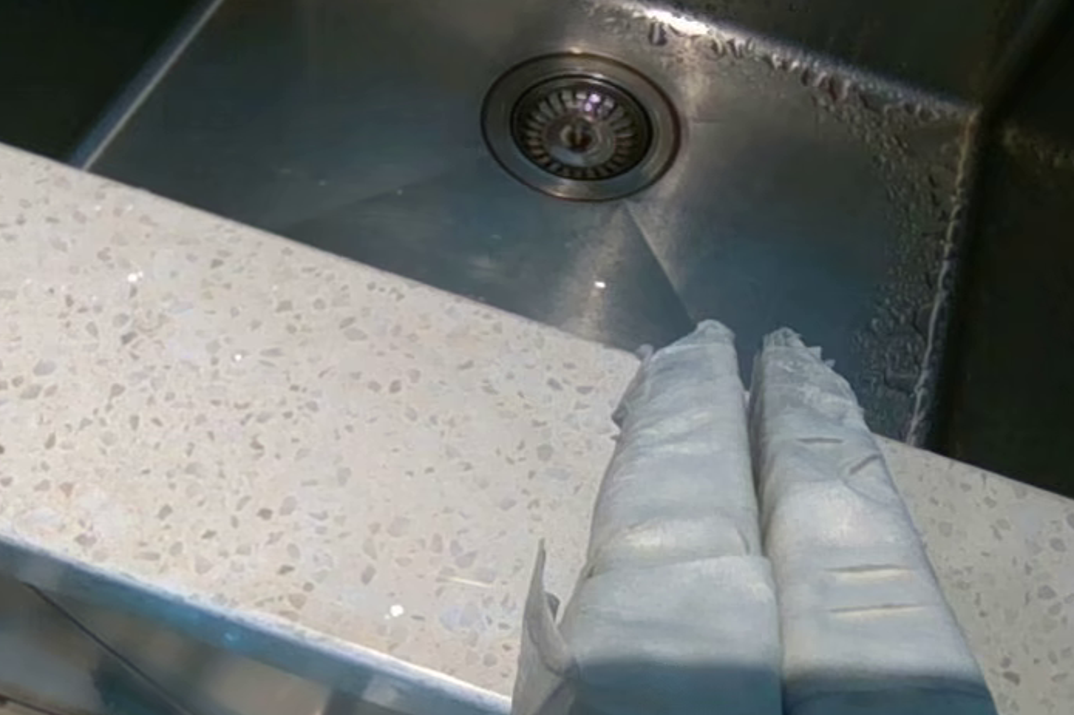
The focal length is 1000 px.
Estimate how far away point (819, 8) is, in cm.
61.2
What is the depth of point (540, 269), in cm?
54.5
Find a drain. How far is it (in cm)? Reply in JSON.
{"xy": [580, 124], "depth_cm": 59.9}
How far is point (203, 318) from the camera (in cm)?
24.9
